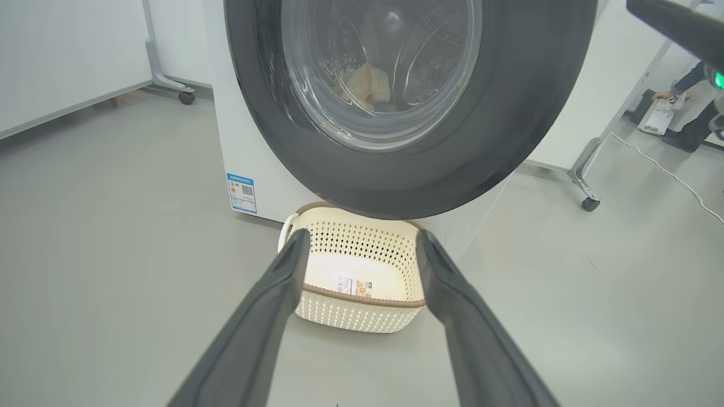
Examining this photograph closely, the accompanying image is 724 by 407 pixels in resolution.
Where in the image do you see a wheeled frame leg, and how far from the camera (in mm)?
(581,182), 1072 mm

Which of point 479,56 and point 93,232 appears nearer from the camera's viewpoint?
point 479,56

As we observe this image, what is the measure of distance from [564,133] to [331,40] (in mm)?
1043

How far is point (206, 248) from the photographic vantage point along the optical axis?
603 mm

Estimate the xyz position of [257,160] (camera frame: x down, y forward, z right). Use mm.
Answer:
(-76, 566, -214)

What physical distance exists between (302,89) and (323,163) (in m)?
0.14

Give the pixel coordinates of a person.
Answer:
[703, 121]

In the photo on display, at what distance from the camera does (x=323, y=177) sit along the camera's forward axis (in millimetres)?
445

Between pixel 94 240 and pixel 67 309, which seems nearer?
pixel 67 309

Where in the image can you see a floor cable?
[667,174]

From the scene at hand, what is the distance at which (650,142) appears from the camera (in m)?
2.10

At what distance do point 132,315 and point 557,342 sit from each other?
822mm

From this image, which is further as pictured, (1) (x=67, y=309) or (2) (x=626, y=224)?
(2) (x=626, y=224)

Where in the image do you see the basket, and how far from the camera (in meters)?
(362, 316), 0.436 meters

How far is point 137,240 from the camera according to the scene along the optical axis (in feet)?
1.93

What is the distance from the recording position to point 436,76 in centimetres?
42.4

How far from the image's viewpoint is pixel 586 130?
1038mm

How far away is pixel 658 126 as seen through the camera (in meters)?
2.37

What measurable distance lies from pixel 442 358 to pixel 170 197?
74.2 centimetres

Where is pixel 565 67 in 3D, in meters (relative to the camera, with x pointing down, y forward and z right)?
(-0.108, 0.222, 0.170)

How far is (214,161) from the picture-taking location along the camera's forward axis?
0.87 m
